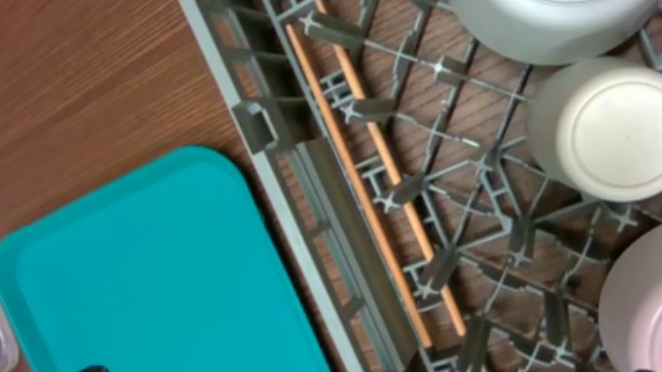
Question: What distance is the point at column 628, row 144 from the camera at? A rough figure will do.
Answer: It's about 219 mm away.

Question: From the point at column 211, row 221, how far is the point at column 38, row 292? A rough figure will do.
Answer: About 215 mm, straight-line.

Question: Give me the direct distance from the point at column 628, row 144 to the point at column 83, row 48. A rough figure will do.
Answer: Roughly 427 mm.

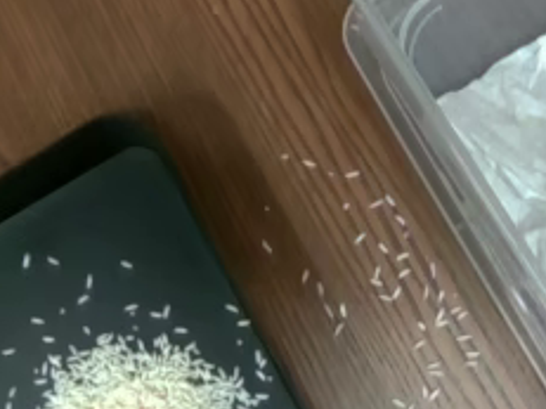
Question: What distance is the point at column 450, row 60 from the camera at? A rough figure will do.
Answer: It's about 376 mm away.

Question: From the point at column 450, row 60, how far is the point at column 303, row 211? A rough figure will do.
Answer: About 99 mm, straight-line.

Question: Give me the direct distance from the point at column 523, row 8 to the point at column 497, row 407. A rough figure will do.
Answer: Roughly 186 mm.

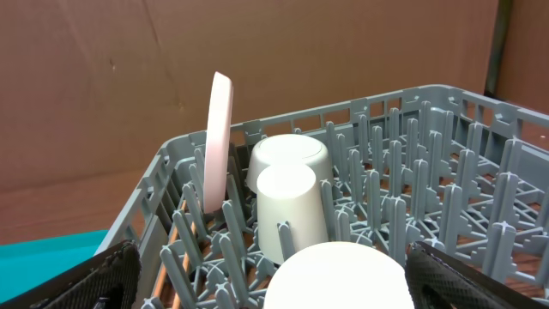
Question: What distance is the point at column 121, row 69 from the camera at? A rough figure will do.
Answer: It's about 548 mm away.

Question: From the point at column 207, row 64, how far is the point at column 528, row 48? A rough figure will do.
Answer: About 603 mm, straight-line.

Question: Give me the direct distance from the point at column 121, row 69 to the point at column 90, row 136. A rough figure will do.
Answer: Roughly 174 mm.

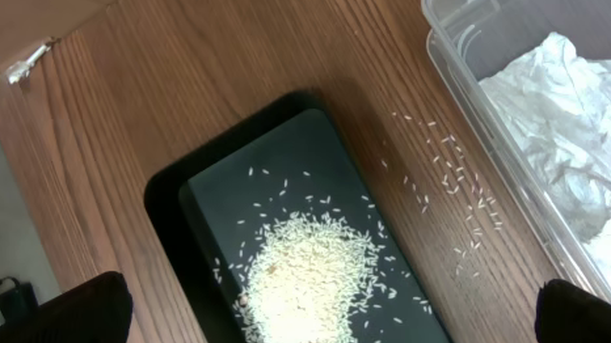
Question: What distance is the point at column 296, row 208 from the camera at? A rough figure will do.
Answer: It's about 394 mm away.

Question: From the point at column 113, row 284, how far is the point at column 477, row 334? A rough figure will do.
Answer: About 338 mm, straight-line.

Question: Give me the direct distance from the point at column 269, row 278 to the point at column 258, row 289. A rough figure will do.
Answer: Roughly 16 mm.

